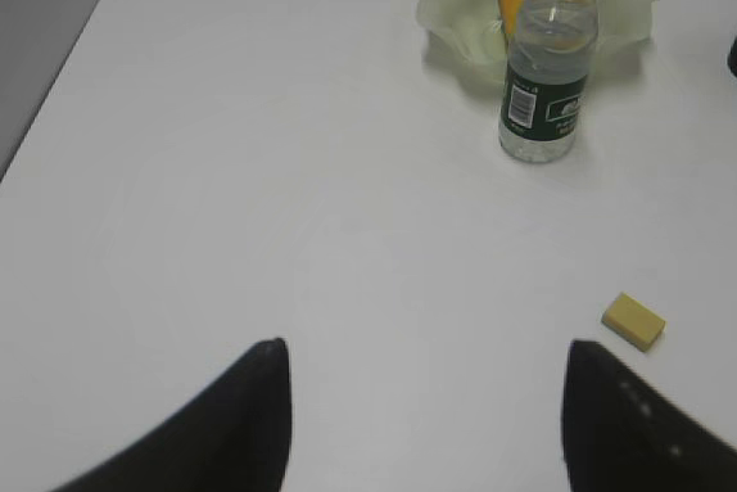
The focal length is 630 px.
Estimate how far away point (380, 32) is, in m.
0.61
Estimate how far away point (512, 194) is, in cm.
46.7
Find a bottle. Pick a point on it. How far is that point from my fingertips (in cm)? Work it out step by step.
Where the fingertips would meet: pixel (425, 403), depth ~ 12.0 cm
Bottle: pixel (552, 45), depth ~ 41.4 cm
Forward = object depth - fingertip depth = 41.4 - 12.0 = 29.4 cm
Right of the fingertips ~ 9.0 cm
Down from the fingertips ~ -14.7 cm
Total distance = sqrt(forward**2 + right**2 + down**2) = sqrt(29.4**2 + 9.0**2 + (-14.7)**2) = 34.1 cm
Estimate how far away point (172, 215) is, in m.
0.46
